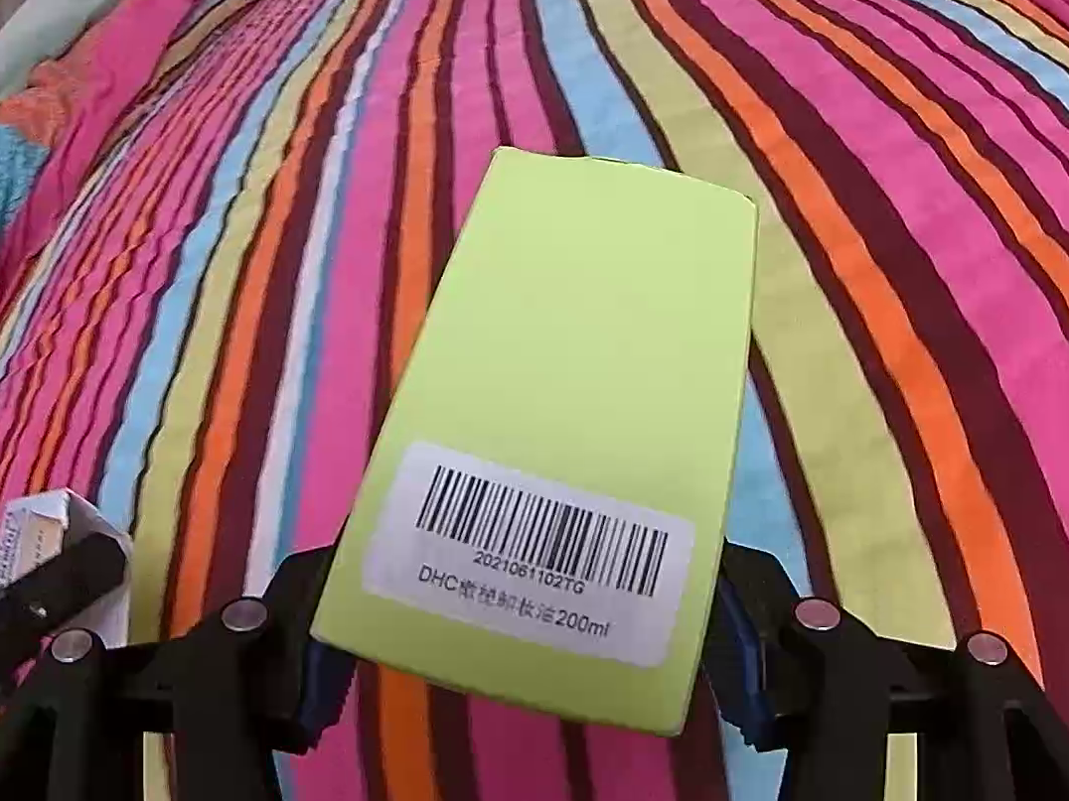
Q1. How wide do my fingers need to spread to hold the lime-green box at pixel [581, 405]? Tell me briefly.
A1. Close to 4.6 centimetres.

